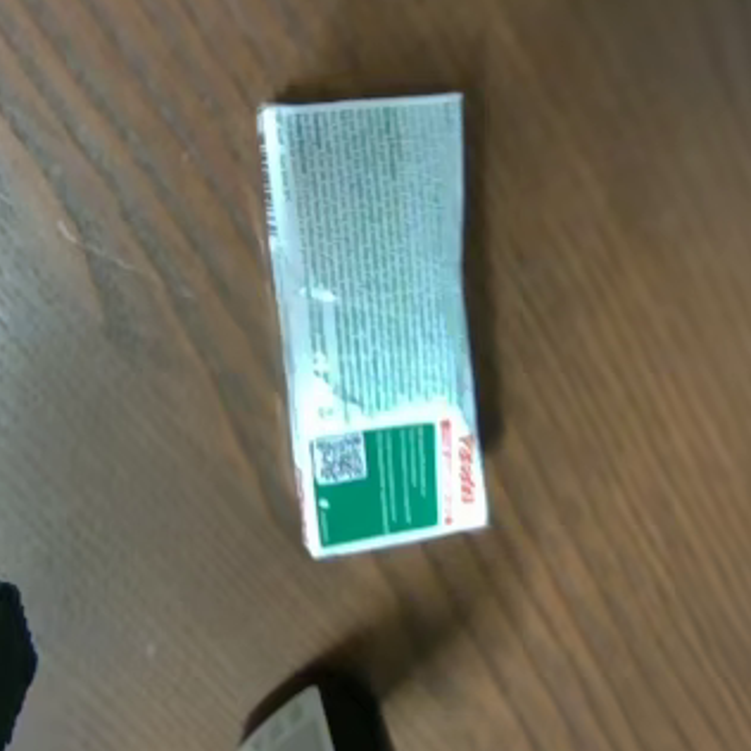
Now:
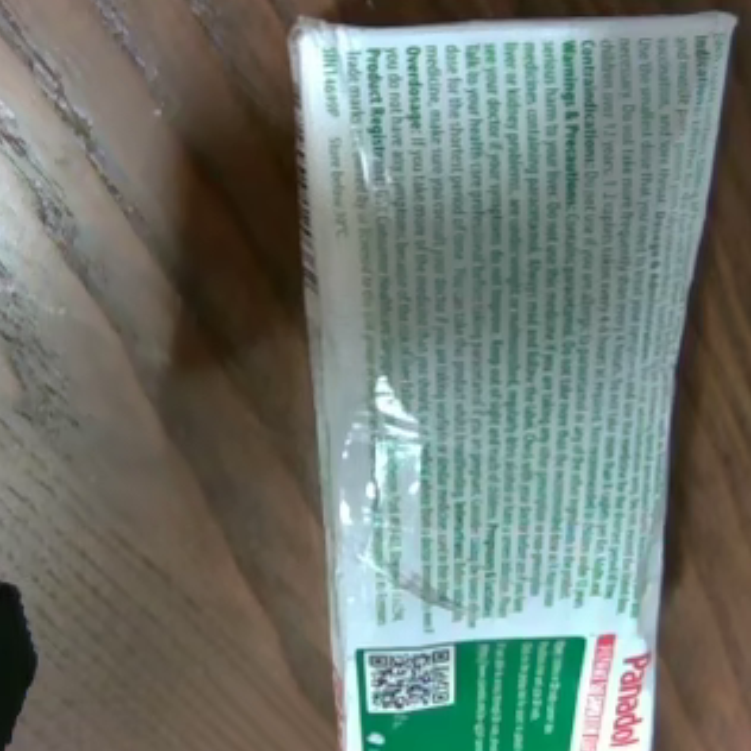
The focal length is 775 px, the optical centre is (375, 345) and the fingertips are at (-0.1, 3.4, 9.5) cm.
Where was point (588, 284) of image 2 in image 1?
[406, 217]
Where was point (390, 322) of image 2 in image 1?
[314, 241]
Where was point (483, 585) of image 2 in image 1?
[374, 390]
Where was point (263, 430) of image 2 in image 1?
[245, 338]
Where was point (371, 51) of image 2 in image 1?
[297, 115]
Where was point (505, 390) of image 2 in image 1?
[373, 273]
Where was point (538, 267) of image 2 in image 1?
[382, 210]
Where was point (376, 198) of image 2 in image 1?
[303, 181]
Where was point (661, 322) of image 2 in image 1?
[446, 237]
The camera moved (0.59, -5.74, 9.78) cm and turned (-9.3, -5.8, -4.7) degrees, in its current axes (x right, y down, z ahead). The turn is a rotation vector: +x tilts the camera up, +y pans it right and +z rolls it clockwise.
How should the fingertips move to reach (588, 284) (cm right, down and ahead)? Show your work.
Match in image 1: (406, 217)
Lens distortion: small
Without the rotation = (406, 217) rotated by (9.3, 5.8, 4.7) degrees = (505, 88)
Disparity in y = 88 − 284 = -196 px
Pixels from centre = 88 − 345 = -257 px
Depth = (focal length × move down − pixels from centre × move ahead) ÷ disparity = (775 × (-5.74) − (-257) × 9.78) ÷ (-196) = (-4448.5 − (-2513.46)) ÷ (-196) = -1935.04 ÷ (-196) = 9.9 cm
Right of the camera = (x − centre x) × depth ÷ focal length = (588 − 375) × 9.9 ÷ 775 = 2.7 cm
Down from the camera = (y − centre y) × depth ÷ focal length = (284 − 345) × 9.9 ÷ 775 = -0.8 cm
Offset = (right, down, depth) − fingertips = (2.7, -0.8, 9.9) − (-0.1, 3.4, 9.5) = (2.8, -4.2, 0.4) cm
Between the fingers? no
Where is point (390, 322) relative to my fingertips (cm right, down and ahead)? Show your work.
Match in image 1: (314, 241)
Lens distortion: small
Without the rotation = (314, 241) rotated by (9.3, 5.8, 4.7) degrees = (406, 108)
Disparity in y = 108 − 322 = -214 px
Pixels from centre = 108 − 345 = -237 px
Depth = (focal length × move down − pixels from centre × move ahead) ÷ disparity = (775 × (-5.74) − (-237) × 9.78) ÷ (-214) = (-4448.5 − (-2317.86)) ÷ (-214) = -2130.64 ÷ (-214) = 10.0 cm
Right of the camera = (x − centre x) × depth ÷ focal length = (390 − 375) × 10.0 ÷ 775 = 0.2 cm
Down from the camera = (y − centre y) × depth ÷ focal length = (322 − 345) × 10.0 ÷ 775 = -0.3 cm
Offset = (right, down, depth) − fingertips = (0.2, -0.3, 10.0) − (-0.1, 3.4, 9.5) = (0.3, -3.7, 0.5) cm
Between the fingers? no
